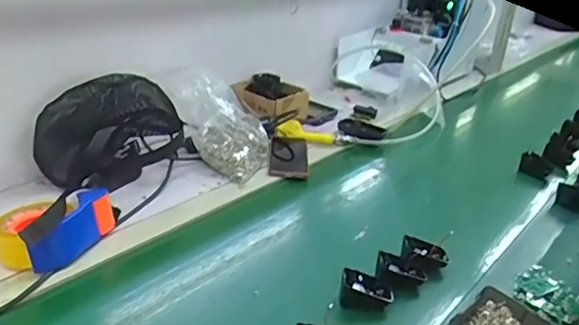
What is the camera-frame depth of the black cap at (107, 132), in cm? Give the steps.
Edges: (33, 137), (183, 137)
Physical size across the line of sight ~ 26.4 cm
Size in pixels = 183 - 33 = 150 px
Focal length ~ 530 px
Distance = focal length * physical size / size in pixels = 530 * 26.4 / 150 = 93.3 cm
